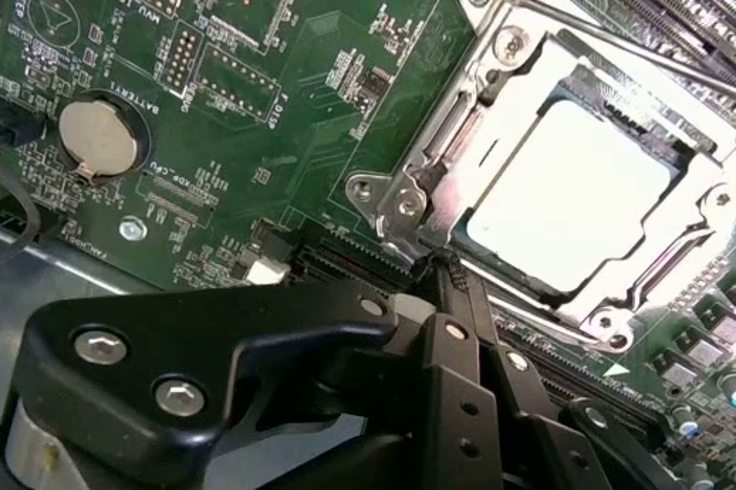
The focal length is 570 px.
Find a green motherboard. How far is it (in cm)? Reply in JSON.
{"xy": [237, 78], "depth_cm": 14.3}
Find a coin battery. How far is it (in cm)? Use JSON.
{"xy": [104, 137], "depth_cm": 14.6}
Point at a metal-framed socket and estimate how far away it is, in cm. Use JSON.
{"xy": [422, 169], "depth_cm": 14.9}
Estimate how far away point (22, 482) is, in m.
0.079
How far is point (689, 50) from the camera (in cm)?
13.3
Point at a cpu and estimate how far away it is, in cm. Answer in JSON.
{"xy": [580, 185], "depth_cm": 14.6}
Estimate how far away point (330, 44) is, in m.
0.138
